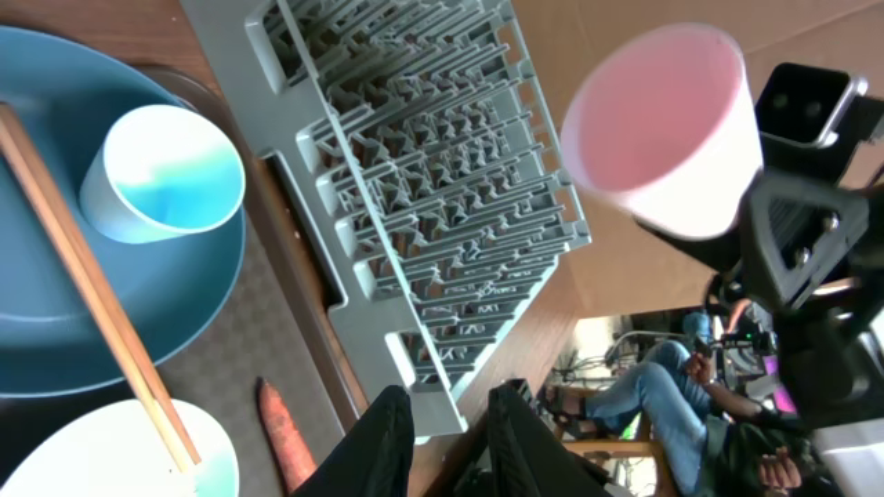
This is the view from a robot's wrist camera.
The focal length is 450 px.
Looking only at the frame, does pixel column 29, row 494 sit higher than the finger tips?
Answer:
Nope.
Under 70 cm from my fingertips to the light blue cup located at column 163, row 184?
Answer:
yep
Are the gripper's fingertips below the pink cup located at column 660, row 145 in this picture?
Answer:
Yep.
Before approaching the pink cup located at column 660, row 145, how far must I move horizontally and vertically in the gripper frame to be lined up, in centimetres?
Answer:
You'd move 8.3 cm right and 3.2 cm up.
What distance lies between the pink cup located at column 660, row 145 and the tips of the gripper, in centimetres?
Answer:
13.5 cm.
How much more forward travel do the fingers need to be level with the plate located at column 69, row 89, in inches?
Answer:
8.6 in forward.
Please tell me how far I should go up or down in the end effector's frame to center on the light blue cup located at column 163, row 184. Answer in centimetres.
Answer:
Move 2.2 cm down.
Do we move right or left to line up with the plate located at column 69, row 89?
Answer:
The answer is left.
